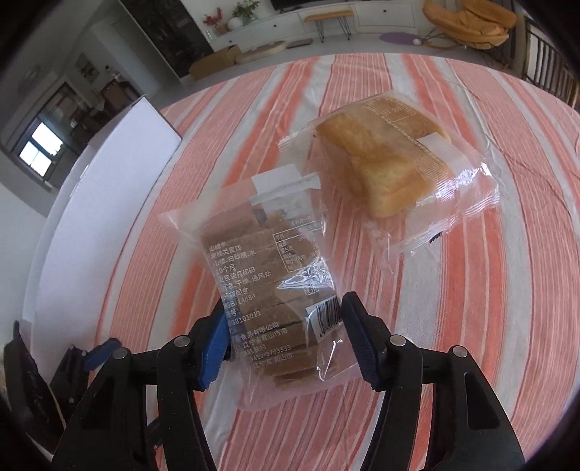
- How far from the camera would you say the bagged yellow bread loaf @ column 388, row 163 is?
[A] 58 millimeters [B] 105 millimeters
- [B]
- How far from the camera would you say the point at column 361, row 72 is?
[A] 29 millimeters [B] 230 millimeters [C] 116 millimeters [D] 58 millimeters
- [B]
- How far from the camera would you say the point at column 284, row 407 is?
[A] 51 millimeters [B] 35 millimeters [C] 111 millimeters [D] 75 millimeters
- [C]
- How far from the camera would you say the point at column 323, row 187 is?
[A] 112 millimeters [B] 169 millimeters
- [B]
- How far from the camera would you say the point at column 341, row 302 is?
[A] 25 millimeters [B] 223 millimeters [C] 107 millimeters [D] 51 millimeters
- [C]
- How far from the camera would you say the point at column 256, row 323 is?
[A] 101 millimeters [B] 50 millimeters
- [A]
